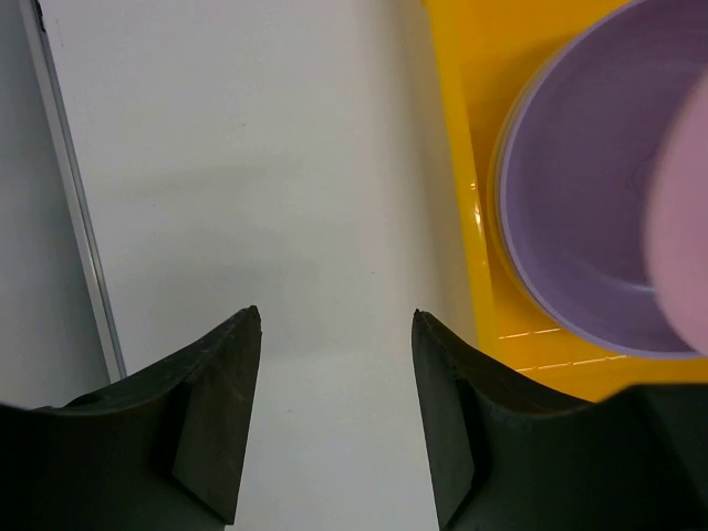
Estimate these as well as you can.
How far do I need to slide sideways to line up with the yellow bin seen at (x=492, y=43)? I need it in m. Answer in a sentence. The lateral move that lines the hand up with the yellow bin seen at (x=492, y=43) is 0.098 m to the right.
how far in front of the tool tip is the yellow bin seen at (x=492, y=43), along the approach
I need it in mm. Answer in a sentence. Counting only the direction the gripper points, the yellow bin seen at (x=492, y=43) is ahead of the jaw tips by 216 mm.
